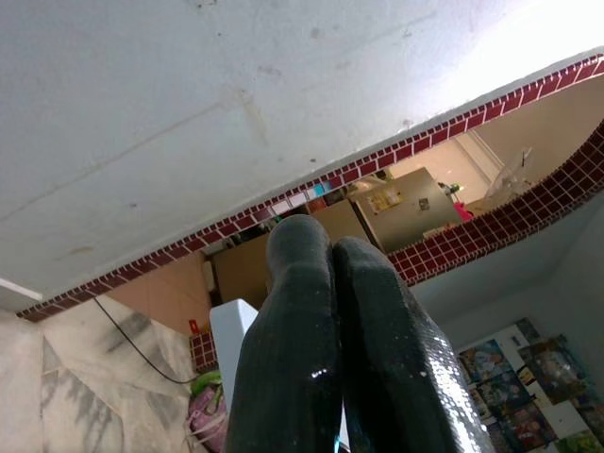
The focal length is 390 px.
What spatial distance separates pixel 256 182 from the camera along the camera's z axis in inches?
36.45

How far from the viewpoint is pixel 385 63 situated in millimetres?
789

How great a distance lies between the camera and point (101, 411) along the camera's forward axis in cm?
114.0

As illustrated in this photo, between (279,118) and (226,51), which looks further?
(279,118)

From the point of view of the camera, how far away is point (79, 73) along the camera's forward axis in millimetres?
626

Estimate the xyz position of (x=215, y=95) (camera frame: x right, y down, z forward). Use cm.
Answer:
(-17.0, -25.6, 74.9)

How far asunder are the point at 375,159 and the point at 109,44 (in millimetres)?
619

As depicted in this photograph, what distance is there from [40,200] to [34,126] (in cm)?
19.0

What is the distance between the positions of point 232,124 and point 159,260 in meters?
0.409

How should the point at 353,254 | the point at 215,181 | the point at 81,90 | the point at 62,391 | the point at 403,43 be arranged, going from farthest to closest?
the point at 62,391 → the point at 215,181 → the point at 403,43 → the point at 81,90 → the point at 353,254

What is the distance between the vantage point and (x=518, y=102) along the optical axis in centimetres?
95.8

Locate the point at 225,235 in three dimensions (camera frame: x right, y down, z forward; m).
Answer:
(-0.201, 0.026, 0.999)

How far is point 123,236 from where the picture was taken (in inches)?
36.03

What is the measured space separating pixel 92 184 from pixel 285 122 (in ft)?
1.425

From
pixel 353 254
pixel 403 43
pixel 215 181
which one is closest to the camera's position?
pixel 353 254

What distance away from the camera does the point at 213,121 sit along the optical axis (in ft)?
2.585

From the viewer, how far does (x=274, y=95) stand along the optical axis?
785 mm

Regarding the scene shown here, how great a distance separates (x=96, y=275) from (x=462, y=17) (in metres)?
1.030

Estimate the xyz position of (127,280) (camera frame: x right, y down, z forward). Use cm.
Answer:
(-45.8, 14.6, 100.0)

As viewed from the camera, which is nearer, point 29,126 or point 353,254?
point 353,254

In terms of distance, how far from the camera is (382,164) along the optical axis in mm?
978

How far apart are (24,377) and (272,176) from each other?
0.809 meters

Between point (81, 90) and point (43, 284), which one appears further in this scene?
point (43, 284)
